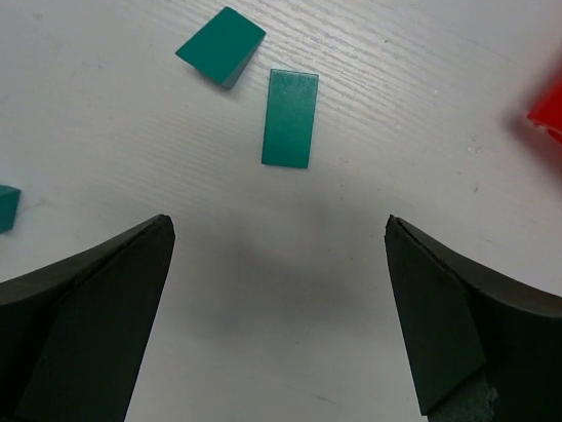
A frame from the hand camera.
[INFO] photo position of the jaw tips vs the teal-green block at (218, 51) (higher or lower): Lower
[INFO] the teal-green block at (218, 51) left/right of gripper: Left
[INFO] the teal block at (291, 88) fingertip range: 3.5 in
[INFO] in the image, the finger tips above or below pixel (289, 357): Above
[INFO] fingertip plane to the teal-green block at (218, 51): 3.5 in
